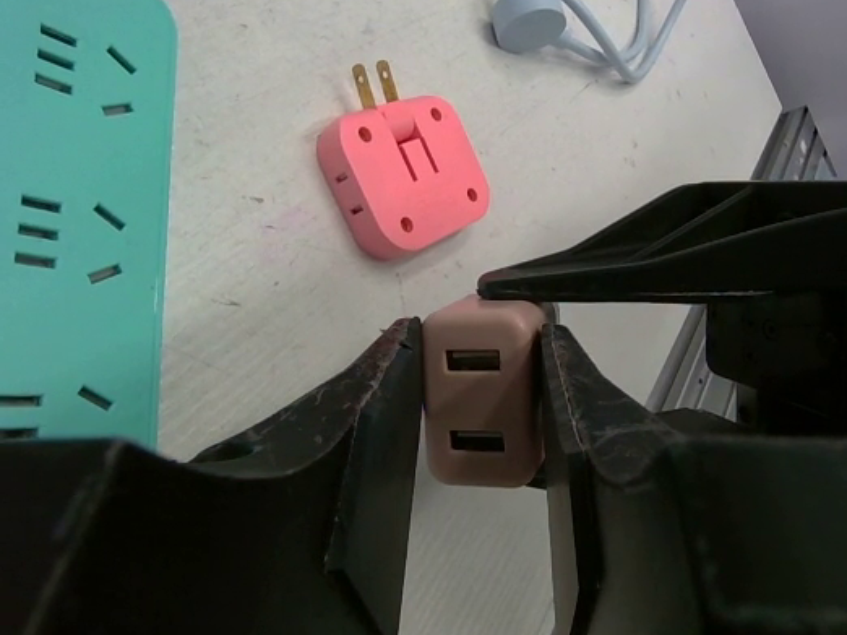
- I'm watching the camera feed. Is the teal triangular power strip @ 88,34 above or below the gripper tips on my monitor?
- Above.
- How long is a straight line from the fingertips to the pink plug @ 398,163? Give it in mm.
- About 111 millimeters.
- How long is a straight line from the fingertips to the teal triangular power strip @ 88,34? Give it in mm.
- About 121 millimeters.
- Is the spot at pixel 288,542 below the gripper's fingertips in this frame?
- Yes.
